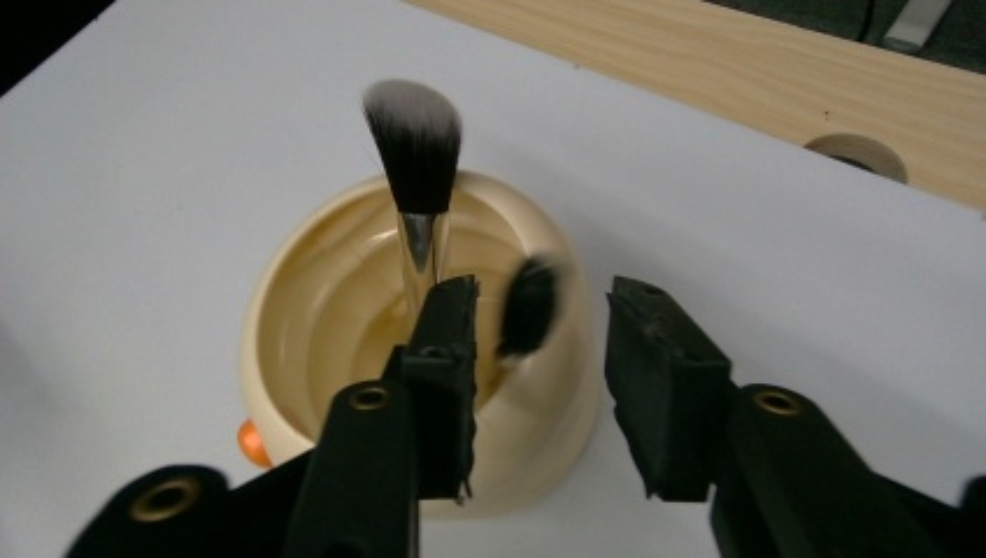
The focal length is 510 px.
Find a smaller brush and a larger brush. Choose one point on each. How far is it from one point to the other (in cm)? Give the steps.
Smaller brush: pixel (529, 310), depth ≈ 12.0 cm
Larger brush: pixel (415, 152), depth ≈ 13.0 cm
Offset in the image plane ≈ 4.9 cm
Depth offset = 13.0 - 12.0 = 1.0 cm
Distance = √(offset in the image plane² + depth offset²) = √(4.9² + 1.0²) = 5.0 cm
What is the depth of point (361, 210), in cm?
16.0
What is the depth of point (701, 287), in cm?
21.9
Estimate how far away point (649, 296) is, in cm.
9.2
